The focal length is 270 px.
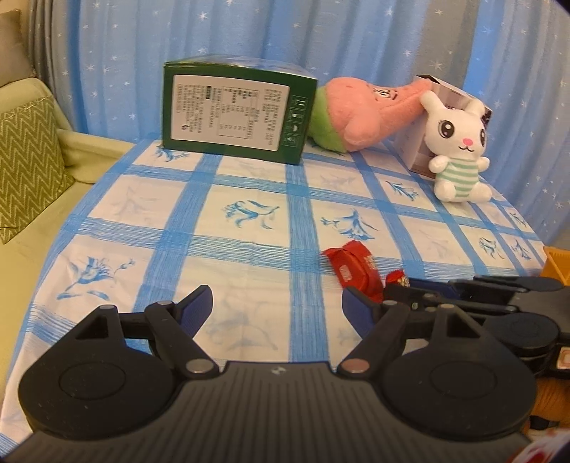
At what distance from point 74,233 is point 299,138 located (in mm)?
300

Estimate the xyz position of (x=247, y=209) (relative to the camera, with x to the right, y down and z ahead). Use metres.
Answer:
(-0.032, -0.017, 0.279)

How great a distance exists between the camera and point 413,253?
273mm

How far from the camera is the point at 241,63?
32.1cm

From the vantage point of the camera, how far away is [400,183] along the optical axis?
1.331 ft

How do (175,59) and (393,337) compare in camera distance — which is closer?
(393,337)

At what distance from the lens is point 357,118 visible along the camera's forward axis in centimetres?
37.1

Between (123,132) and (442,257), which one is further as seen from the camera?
(123,132)

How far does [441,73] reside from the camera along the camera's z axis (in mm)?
478

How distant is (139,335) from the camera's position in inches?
3.30

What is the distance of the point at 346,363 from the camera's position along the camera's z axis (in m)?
0.061

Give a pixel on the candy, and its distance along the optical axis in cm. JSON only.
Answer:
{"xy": [396, 277], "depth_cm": 20.8}

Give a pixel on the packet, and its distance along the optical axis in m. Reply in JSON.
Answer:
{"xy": [354, 271], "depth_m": 0.215}

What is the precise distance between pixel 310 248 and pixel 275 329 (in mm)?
93

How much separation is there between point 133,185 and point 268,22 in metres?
0.583

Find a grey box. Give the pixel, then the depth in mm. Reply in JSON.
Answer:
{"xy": [411, 142], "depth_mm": 461}

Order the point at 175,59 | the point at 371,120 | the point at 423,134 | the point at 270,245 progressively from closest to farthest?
the point at 270,245, the point at 371,120, the point at 423,134, the point at 175,59

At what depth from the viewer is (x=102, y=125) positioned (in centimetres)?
85.7

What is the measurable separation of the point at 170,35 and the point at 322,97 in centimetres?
56.8

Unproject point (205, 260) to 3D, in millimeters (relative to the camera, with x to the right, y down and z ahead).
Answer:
(-61, 30, 218)
